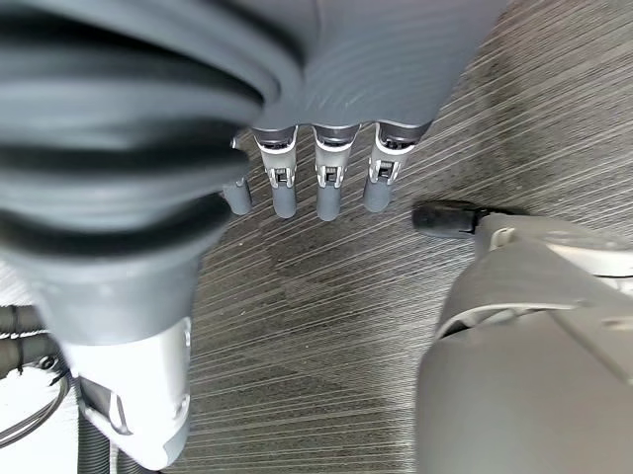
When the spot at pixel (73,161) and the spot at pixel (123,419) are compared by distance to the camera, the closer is the spot at pixel (73,161).
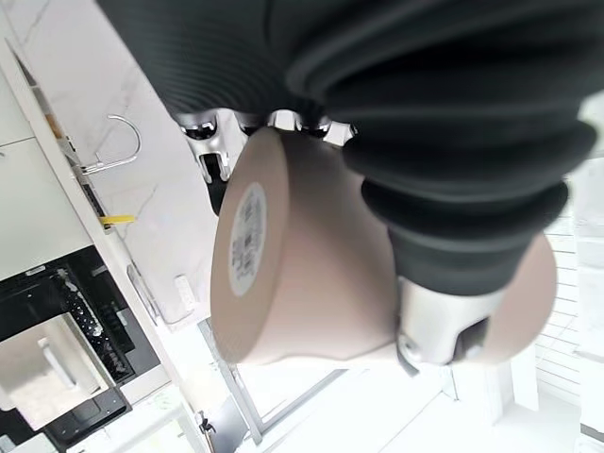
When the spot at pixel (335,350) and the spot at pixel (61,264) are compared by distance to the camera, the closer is the spot at pixel (335,350).
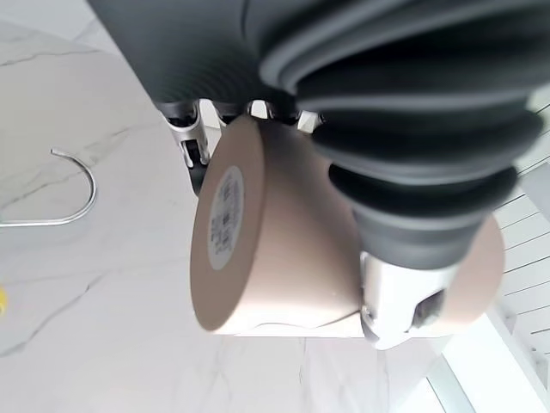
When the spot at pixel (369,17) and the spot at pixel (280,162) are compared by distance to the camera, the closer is the spot at pixel (369,17).
